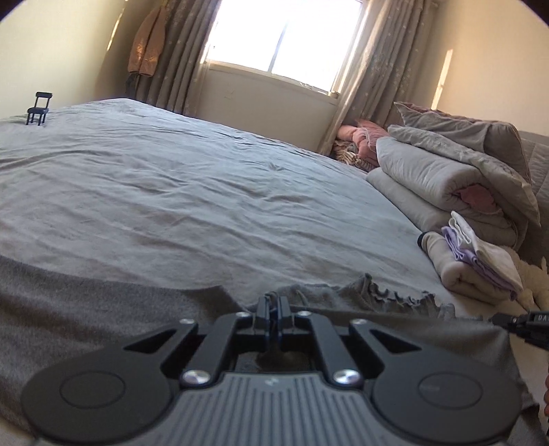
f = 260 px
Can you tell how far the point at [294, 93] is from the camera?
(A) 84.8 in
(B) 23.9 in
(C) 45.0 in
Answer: A
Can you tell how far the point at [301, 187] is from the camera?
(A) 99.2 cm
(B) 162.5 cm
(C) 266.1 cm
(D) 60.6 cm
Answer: D
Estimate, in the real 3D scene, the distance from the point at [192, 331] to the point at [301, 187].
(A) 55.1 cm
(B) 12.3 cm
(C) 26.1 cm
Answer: A
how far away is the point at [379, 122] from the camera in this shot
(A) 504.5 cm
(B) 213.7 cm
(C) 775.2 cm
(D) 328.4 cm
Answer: B
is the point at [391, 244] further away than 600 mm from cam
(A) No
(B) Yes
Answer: A
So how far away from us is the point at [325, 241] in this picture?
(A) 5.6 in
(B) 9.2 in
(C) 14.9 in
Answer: C
